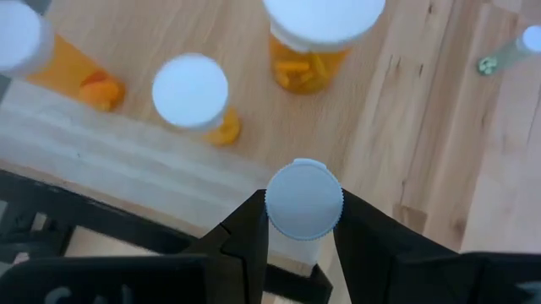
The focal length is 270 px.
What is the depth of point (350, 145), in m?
0.309
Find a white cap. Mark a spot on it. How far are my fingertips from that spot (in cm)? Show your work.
Where the fingertips would meet: pixel (298, 202), depth ≈ 11.0 cm
White cap: pixel (303, 194), depth ≈ 9.3 cm
Forward = object depth − fingertip depth = 9.3 − 11.0 = -1.7 cm
Right of the fingertips ≈ 0.0 cm
Down from the fingertips ≈ -0.5 cm
Straight-line distance = √(forward² + right² + down²) = √((-1.7)² + 0.0² + (-0.5)²) = 1.8 cm
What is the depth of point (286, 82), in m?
0.148
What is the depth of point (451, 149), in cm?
31.0
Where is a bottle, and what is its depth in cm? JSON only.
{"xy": [42, 60], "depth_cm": 10.1}
